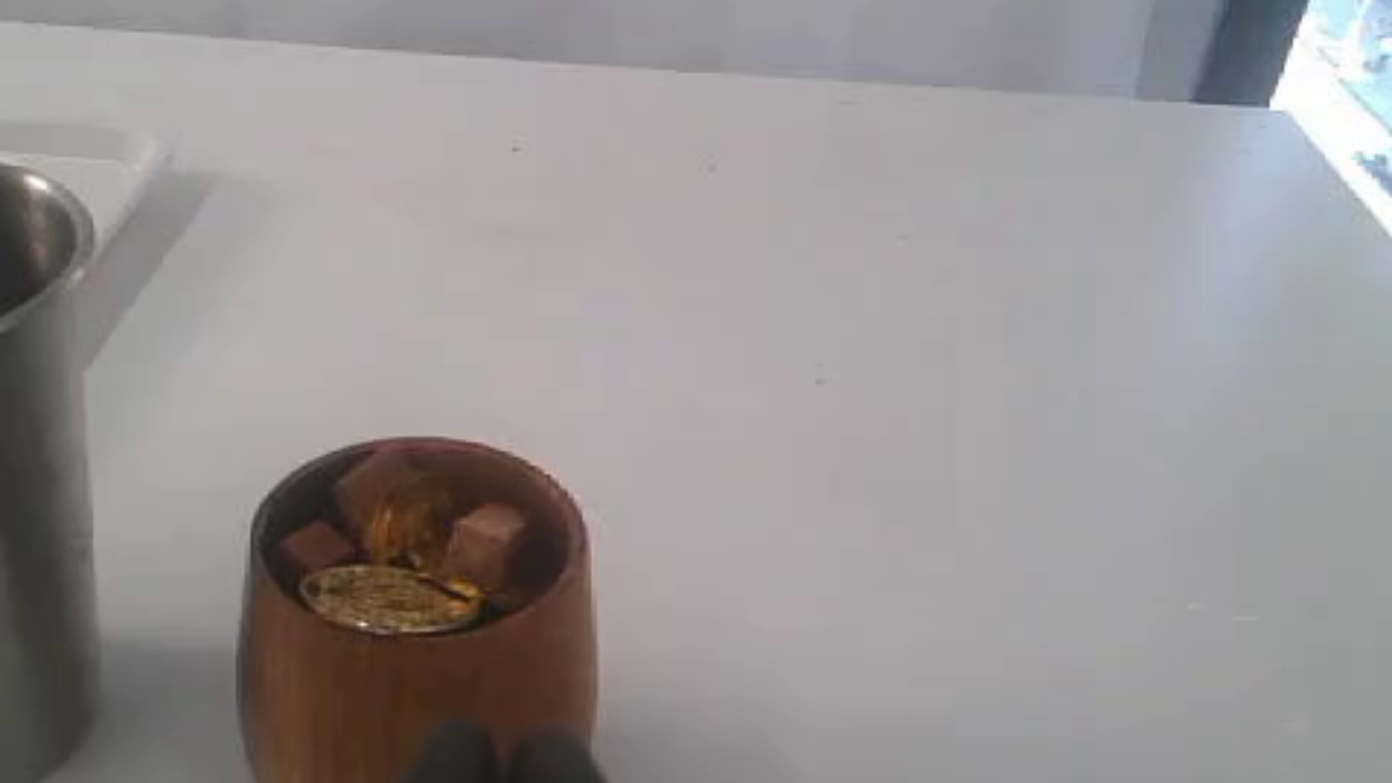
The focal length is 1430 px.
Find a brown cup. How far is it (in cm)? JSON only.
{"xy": [345, 708], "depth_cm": 27.3}
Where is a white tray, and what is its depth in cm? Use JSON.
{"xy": [103, 164], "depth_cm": 60.9}
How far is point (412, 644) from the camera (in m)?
0.27
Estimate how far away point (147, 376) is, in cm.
48.2
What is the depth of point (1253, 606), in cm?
39.2
